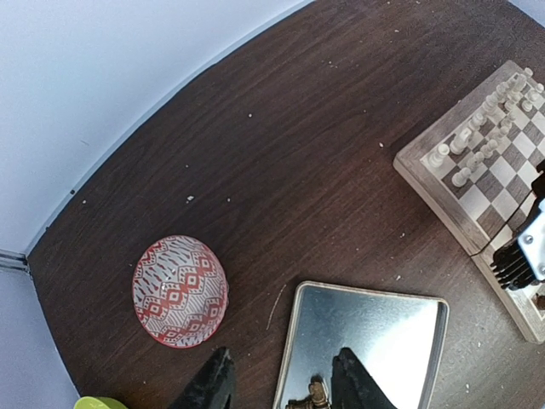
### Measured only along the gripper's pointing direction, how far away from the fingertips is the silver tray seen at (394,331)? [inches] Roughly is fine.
Approximately 5 in

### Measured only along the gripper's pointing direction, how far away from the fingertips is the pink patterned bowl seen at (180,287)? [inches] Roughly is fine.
Approximately 8 in

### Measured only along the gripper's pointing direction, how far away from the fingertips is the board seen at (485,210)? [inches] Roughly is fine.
Approximately 7 in

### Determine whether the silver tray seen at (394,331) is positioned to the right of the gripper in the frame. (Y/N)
Y

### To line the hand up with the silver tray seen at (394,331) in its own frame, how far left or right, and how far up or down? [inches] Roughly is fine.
5 in to the right, 6 in down

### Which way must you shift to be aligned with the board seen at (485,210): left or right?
Right

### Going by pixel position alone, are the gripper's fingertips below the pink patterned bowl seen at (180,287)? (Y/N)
Y

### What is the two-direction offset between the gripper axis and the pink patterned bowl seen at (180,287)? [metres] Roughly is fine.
0.12 m to the left, 0.13 m down

